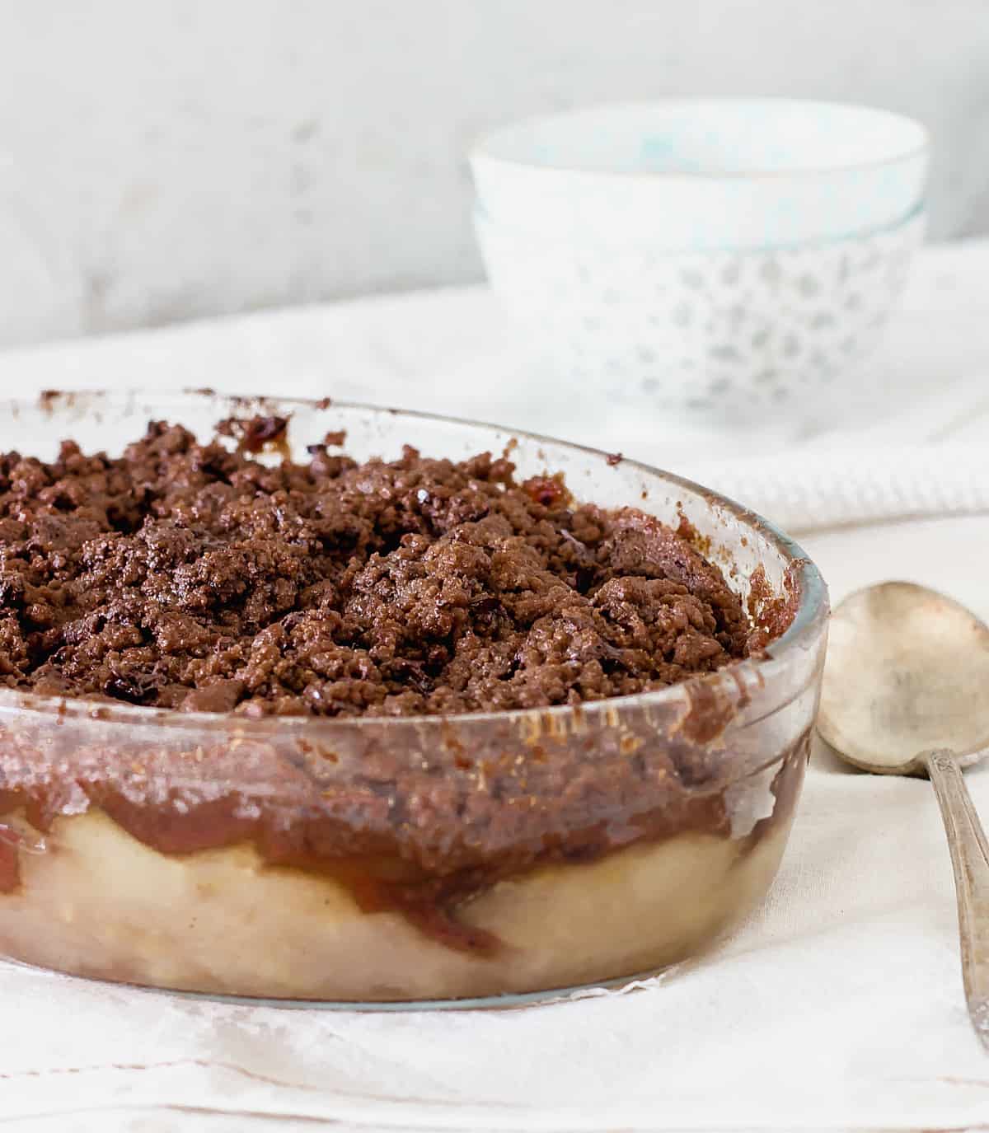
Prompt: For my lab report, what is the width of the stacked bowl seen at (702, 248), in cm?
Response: 11.8 cm

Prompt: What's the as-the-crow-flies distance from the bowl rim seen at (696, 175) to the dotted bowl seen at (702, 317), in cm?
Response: 4.9 cm

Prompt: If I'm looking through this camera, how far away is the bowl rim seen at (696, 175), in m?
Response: 0.655 m

